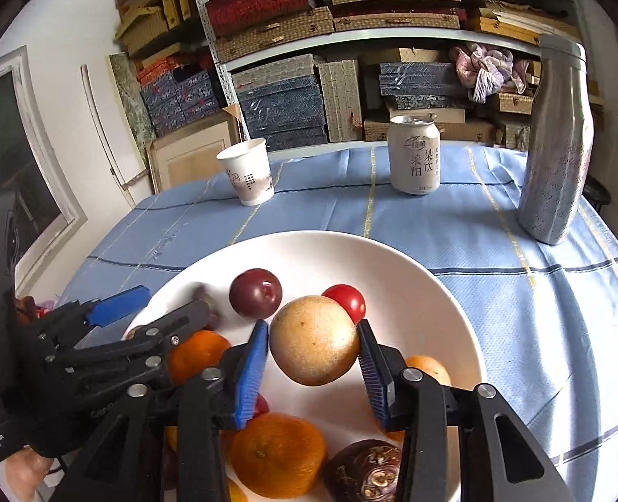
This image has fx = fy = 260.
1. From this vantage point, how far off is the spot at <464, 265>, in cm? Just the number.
19.4
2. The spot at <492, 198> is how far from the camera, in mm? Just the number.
256
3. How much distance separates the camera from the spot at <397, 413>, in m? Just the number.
0.059
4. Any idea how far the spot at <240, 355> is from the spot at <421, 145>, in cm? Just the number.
26.8
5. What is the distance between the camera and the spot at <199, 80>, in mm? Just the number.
1053
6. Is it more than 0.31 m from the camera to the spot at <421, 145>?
No
